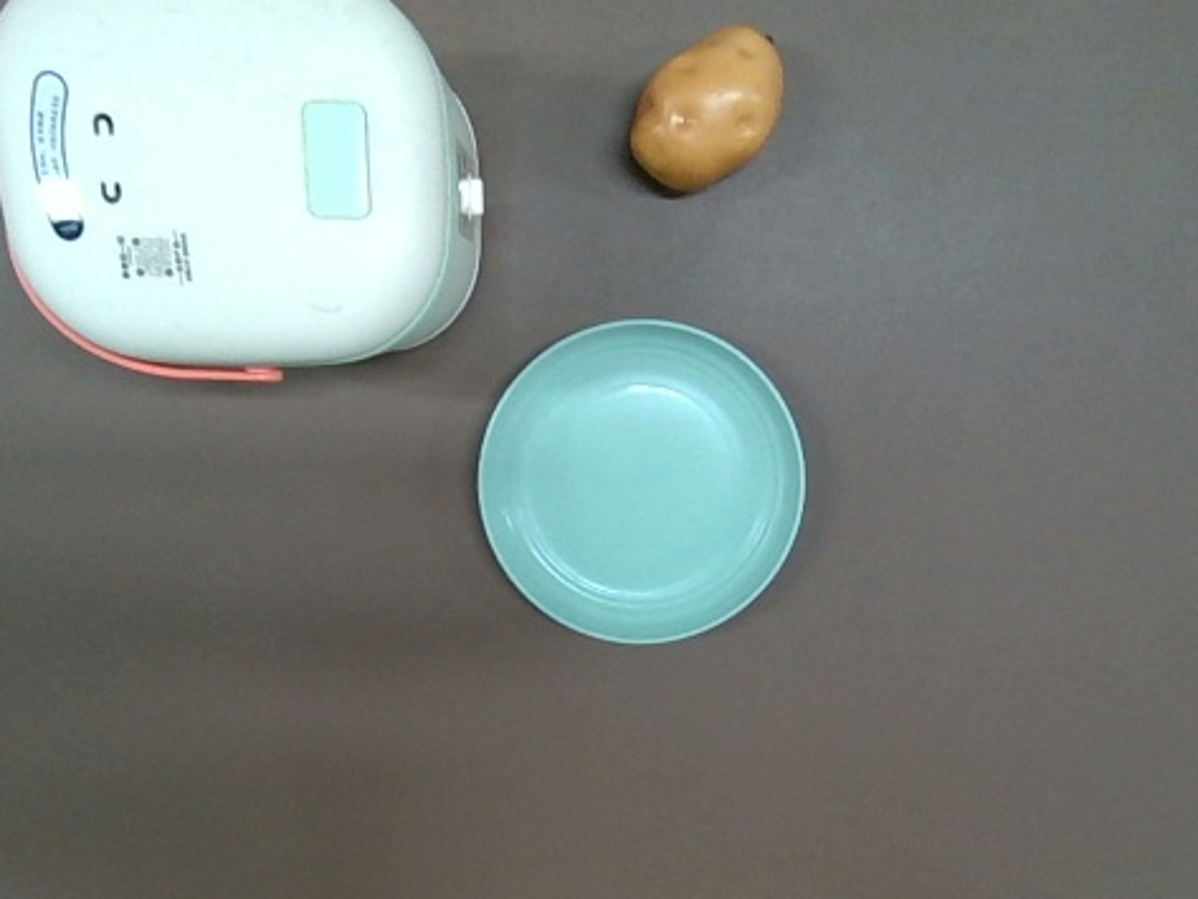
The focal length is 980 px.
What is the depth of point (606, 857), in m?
0.676
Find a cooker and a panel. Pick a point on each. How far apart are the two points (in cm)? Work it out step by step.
Cooker: at (211, 188), depth ≈ 39.5 cm
Panel: at (335, 155), depth ≈ 39.3 cm
Difference across the image ≈ 5.3 cm
Depth difference = 39.5 − 39.3 = 0.2 cm
Total distance = √(difference across the image² + depth difference²) = √(5.3² + 0.2²) = 5.3 cm
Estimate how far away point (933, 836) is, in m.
0.674
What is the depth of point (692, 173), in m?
0.529
